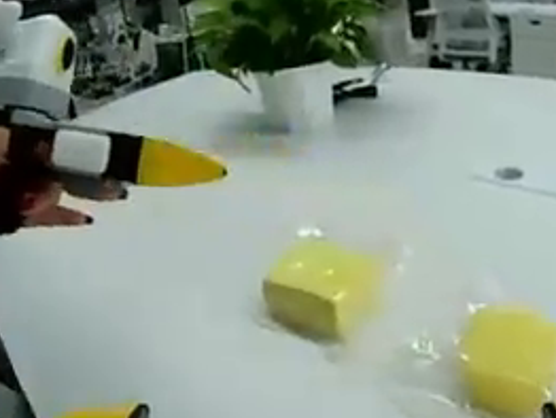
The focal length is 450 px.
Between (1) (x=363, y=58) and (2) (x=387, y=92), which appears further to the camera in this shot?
(2) (x=387, y=92)

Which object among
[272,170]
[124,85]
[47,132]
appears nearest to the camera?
[47,132]

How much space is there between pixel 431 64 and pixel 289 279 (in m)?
3.594

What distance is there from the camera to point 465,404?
0.272 metres

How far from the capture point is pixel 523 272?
0.377 m

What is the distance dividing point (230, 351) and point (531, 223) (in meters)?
0.347

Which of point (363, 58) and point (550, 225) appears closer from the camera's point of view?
point (550, 225)

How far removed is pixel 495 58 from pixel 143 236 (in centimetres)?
310.2

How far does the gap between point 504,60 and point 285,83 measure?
2.770 metres

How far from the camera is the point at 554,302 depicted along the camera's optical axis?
0.331 m

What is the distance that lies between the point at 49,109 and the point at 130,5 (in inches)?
259.75

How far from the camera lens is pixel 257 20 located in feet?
2.509

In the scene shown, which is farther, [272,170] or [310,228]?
[272,170]

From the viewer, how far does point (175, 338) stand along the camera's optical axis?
0.409 meters

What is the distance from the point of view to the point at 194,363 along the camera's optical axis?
0.374m

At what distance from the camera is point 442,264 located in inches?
16.57

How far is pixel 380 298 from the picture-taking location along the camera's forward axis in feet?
1.297

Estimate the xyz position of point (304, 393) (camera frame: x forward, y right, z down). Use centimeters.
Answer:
(32.0, 1.7, 14.0)

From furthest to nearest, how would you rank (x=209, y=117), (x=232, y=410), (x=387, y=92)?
(x=209, y=117)
(x=387, y=92)
(x=232, y=410)

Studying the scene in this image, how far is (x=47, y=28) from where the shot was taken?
246 mm

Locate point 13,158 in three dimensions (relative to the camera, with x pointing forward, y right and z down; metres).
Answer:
(0.242, -0.165, -0.031)

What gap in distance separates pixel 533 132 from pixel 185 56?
16.487 ft

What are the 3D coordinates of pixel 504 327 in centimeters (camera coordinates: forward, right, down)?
(27.4, 15.4, 8.3)
